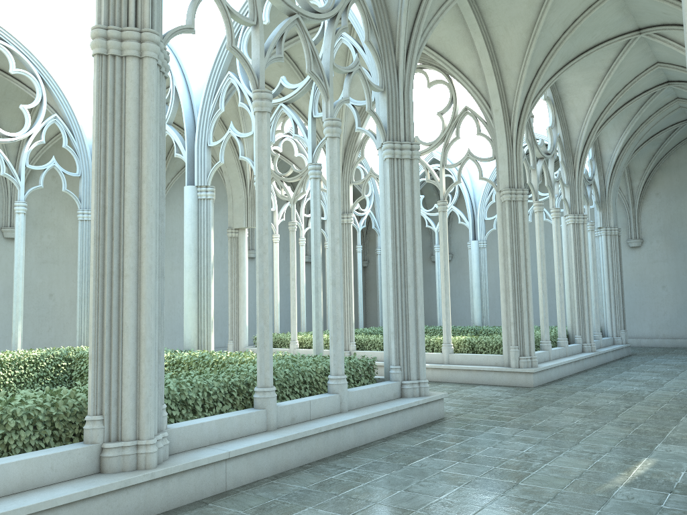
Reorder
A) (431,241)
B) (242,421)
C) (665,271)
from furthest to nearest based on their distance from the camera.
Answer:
(431,241) → (665,271) → (242,421)

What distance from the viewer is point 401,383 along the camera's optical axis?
8.45 meters

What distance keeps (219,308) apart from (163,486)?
17.8m

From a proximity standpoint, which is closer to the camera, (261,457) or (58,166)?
(261,457)

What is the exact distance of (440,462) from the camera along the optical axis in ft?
20.4

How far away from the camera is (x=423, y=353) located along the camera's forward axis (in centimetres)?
856

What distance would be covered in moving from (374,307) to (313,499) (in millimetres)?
24769

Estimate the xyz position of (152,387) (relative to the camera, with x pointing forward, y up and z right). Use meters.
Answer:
(4.93, -1.08, -1.58)

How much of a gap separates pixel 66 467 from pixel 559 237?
13019 mm

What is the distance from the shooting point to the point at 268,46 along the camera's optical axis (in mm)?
6866

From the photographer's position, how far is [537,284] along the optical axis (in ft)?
81.9

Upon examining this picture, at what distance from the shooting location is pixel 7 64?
1373 centimetres

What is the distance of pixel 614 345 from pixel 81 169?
52.3 feet

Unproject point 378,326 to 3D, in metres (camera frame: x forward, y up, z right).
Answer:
(23.83, -2.75, 1.41)

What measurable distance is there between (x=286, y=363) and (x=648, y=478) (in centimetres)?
411

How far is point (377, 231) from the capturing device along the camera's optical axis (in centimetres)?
2383

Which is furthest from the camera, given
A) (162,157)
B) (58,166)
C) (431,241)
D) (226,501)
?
(431,241)

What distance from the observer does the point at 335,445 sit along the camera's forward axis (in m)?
6.69

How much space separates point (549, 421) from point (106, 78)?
6.99 metres

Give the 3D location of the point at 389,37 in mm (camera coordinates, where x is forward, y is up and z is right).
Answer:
(8878, 3289, 686)

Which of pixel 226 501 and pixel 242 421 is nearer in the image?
pixel 226 501

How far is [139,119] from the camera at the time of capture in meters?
5.11

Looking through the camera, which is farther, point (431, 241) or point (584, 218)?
point (431, 241)
